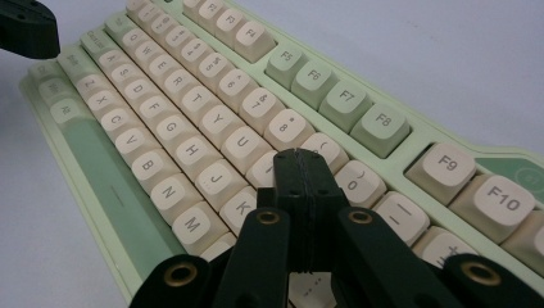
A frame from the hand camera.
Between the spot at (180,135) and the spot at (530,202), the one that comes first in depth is the spot at (530,202).
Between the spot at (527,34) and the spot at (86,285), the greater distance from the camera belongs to the spot at (527,34).
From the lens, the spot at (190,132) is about 0.13 m away.
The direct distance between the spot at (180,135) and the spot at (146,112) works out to 0.03 m.
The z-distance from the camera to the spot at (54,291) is 0.13 m.
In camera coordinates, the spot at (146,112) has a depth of 0.14 m.
